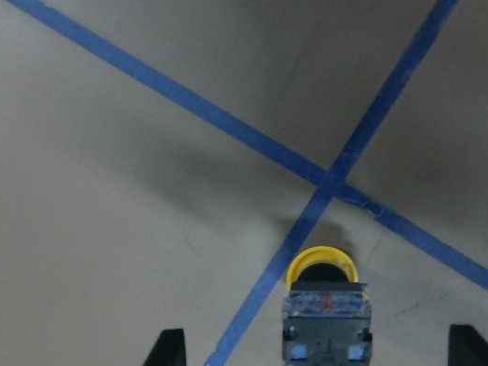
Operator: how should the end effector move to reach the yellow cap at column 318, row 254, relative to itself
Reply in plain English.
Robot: Estimate: 8 millimetres to the right, 9 millimetres up and 78 millimetres forward.
